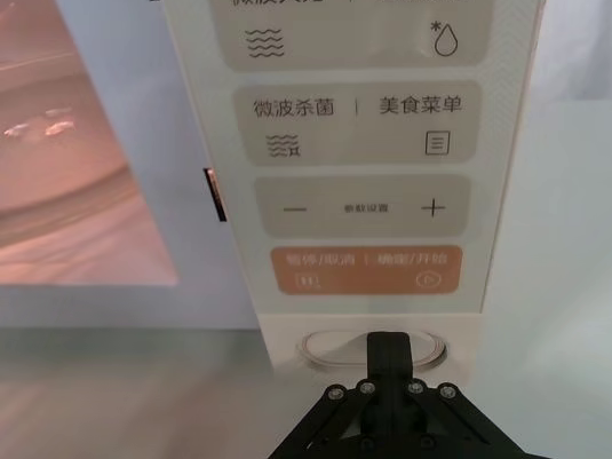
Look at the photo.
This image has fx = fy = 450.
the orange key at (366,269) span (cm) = 5.9
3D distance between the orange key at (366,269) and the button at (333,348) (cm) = 4.8
